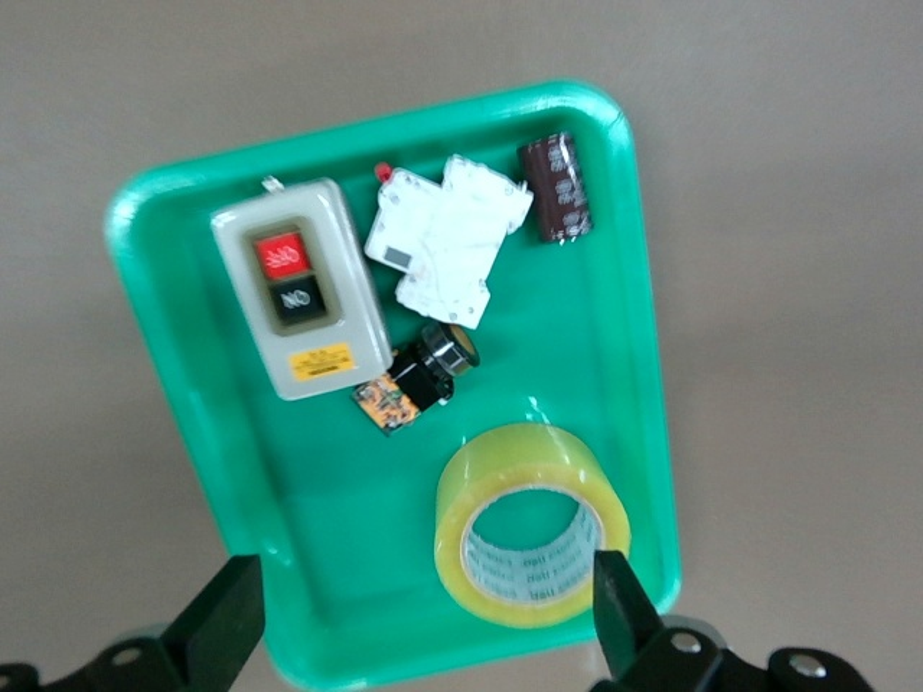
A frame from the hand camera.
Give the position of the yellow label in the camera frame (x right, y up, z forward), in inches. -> [-2.6, -0.1, 10.7]
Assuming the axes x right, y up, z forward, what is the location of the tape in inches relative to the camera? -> [1.7, -5.6, 13.4]
